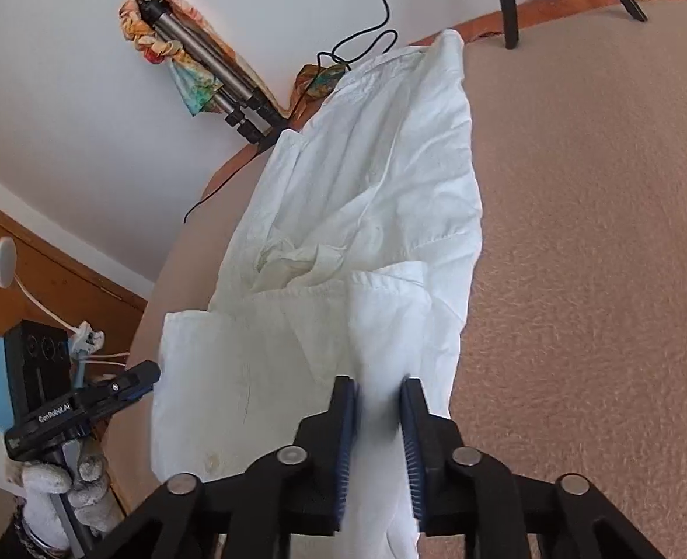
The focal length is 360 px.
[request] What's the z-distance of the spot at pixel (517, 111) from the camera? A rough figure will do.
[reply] The depth of the spot at pixel (517, 111) is 8 inches.
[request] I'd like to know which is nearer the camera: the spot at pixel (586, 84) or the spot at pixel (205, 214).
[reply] The nearer to the camera, of the spot at pixel (586, 84) and the spot at pixel (205, 214), is the spot at pixel (586, 84).
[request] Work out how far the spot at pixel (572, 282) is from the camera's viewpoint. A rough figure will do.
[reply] From where the picture was taken, the spot at pixel (572, 282) is about 5 inches away.
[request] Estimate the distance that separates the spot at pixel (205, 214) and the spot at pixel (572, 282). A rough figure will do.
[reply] In the real scene, the spot at pixel (205, 214) and the spot at pixel (572, 282) are separated by 22 inches, point to point.
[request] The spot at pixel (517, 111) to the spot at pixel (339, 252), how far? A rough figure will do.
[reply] The Euclidean distance from the spot at pixel (517, 111) to the spot at pixel (339, 252) measures 6 inches.
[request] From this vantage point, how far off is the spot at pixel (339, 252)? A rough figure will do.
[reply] The estimated depth of the spot at pixel (339, 252) from the camera is 8 inches.
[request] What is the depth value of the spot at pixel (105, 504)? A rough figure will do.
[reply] Relative to the camera, the spot at pixel (105, 504) sits at a depth of 7 inches.
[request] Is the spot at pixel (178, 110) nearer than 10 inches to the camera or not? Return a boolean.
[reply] False
